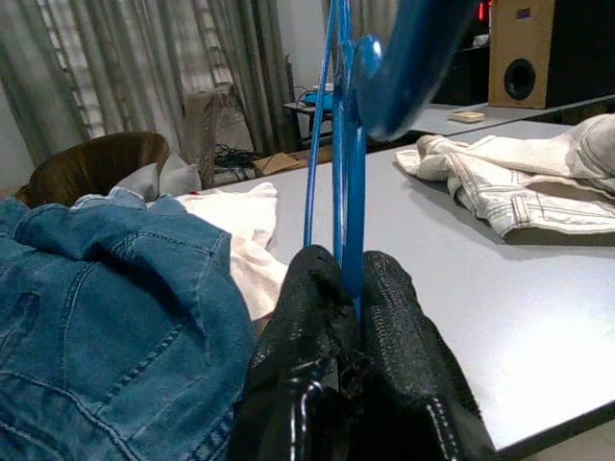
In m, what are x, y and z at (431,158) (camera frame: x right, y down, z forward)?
(0.185, -0.103, 0.580)

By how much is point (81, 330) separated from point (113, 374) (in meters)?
0.058

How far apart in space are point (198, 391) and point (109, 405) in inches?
2.60

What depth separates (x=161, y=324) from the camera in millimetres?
287

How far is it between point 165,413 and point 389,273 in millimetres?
182

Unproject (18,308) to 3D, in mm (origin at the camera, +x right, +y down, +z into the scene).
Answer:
(-237, 66, 317)

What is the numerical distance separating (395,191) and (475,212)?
0.530ft

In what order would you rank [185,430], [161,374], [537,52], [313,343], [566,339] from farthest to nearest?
[537,52], [566,339], [161,374], [185,430], [313,343]

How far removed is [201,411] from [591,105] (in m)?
1.235

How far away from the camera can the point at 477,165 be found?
49.9 cm

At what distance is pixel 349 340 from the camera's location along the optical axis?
6.7 centimetres

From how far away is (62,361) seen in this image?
27.6 centimetres

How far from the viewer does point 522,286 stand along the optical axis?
1.139ft

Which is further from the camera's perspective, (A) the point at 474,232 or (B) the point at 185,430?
(A) the point at 474,232

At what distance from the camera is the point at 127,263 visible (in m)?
0.310

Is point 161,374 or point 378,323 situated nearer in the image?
point 378,323

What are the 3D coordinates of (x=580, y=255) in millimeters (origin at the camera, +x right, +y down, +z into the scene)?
(267, 27, 378)

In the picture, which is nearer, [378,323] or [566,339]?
[378,323]

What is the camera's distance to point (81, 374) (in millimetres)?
264

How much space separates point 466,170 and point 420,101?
18.94 inches

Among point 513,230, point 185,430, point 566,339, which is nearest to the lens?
point 185,430

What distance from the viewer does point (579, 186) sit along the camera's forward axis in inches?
18.12

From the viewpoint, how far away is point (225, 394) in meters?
0.203
